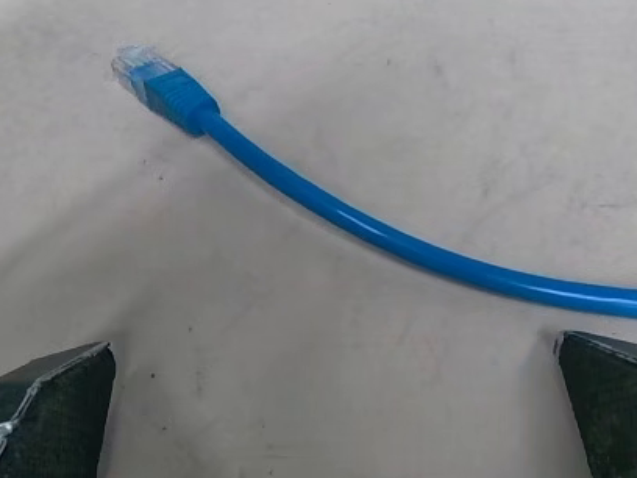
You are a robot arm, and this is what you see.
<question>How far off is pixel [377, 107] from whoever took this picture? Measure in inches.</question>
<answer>around 6 in</answer>
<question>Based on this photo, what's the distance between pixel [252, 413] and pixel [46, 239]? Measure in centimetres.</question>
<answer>around 6 cm</answer>
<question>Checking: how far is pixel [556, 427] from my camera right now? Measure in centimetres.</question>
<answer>around 10 cm</answer>
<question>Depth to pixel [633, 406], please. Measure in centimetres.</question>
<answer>around 8 cm</answer>
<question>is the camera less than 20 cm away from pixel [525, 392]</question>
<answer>yes</answer>
